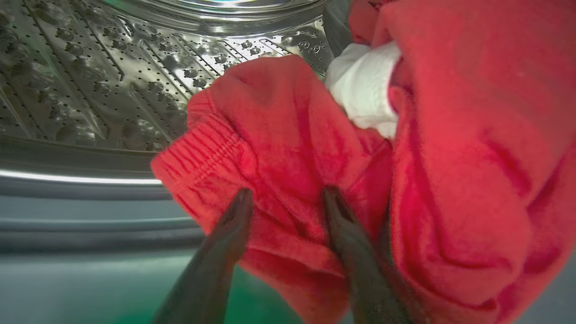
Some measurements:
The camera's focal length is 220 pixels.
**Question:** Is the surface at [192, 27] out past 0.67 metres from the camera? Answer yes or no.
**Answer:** no

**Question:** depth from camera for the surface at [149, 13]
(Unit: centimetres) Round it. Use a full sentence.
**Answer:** The distance from the camera to the surface at [149, 13] is 29 centimetres.

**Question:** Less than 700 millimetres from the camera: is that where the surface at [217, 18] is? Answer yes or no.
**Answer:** yes

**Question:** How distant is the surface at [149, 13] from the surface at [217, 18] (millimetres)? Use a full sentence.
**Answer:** The 3D distance between the surface at [217, 18] and the surface at [149, 13] comes to 90 millimetres.

